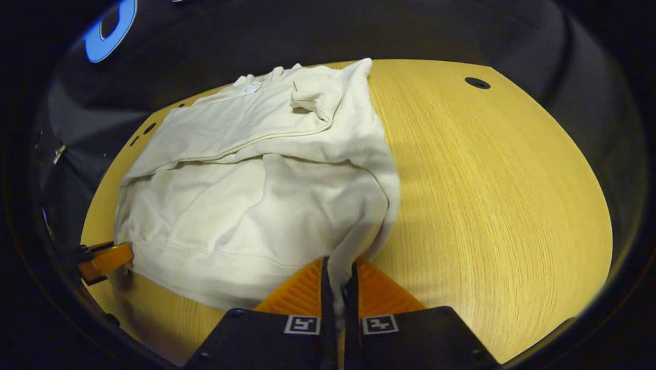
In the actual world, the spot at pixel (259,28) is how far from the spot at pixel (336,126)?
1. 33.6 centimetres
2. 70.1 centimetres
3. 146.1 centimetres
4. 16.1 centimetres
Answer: 1
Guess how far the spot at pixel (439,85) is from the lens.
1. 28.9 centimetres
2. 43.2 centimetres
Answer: 1
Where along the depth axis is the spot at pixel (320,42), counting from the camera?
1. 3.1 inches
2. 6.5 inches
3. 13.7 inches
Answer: 3
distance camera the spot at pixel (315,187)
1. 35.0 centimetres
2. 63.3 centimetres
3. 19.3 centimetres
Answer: 3
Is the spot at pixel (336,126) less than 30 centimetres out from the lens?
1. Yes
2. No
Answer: 1
